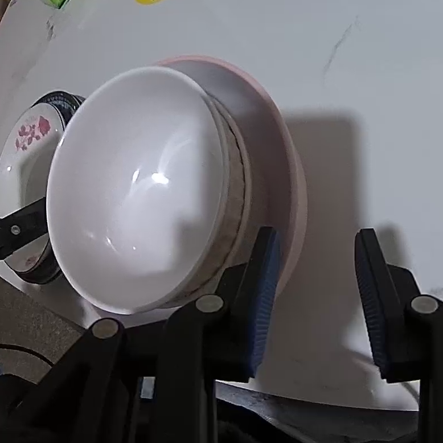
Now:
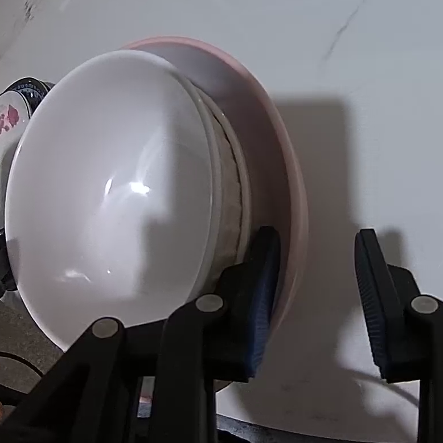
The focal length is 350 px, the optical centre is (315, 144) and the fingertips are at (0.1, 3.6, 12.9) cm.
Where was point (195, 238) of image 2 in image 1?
[206, 224]
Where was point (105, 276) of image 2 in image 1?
[131, 251]
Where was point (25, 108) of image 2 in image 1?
[58, 118]
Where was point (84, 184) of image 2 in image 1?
[114, 177]
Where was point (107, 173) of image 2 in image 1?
[134, 168]
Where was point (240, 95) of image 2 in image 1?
[251, 106]
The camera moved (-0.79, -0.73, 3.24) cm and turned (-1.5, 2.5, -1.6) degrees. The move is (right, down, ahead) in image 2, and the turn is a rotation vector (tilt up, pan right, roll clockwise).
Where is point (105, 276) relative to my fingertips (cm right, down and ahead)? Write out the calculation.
In image 1: (131, 251)
Lens distortion: too large to triangulate
Depth by eye ≈ 13.7 cm
Right of the camera ≈ -10.0 cm
Down from the camera ≈ 6.3 cm
From the fingertips = (right, down, depth) - fingertips = (-10.0, 6.3, 13.7) - (0.1, 3.6, 12.9) = (-10.1, 2.7, 0.8) cm
Between the fingers? no
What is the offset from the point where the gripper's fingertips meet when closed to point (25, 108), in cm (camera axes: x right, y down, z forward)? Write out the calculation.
In image 1: (58, 118)
Lens distortion: too large to triangulate
Depth by eye ≈ 21.0 cm
Right of the camera ≈ -23.4 cm
Down from the camera ≈ -2.9 cm
From the fingertips = (right, down, depth) - fingertips = (-23.4, -2.9, 21.0) - (0.1, 3.6, 12.9) = (-23.5, -6.5, 8.1) cm
Between the fingers? no
